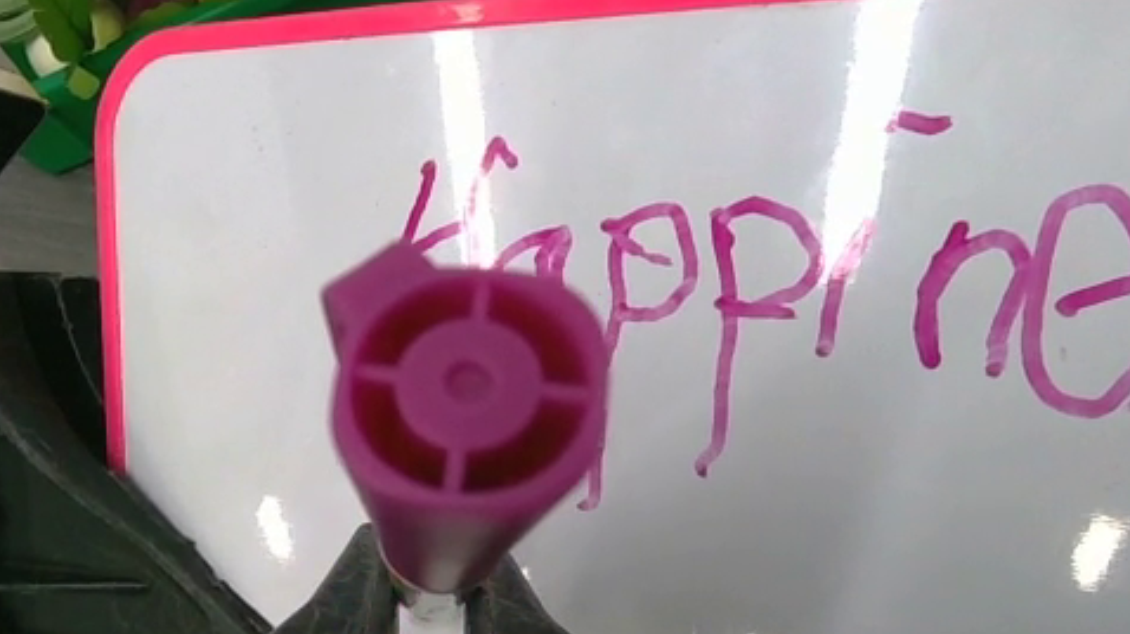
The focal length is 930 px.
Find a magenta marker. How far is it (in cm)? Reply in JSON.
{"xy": [471, 370], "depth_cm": 5.1}
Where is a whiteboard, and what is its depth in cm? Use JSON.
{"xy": [880, 233], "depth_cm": 14.9}
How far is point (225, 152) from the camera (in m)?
0.211
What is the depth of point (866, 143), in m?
0.148
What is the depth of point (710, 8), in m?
0.156
